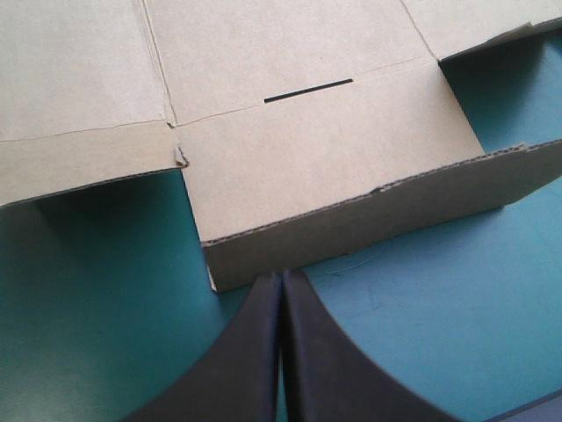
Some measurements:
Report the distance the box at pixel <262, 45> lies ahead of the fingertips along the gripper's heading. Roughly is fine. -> 21 cm
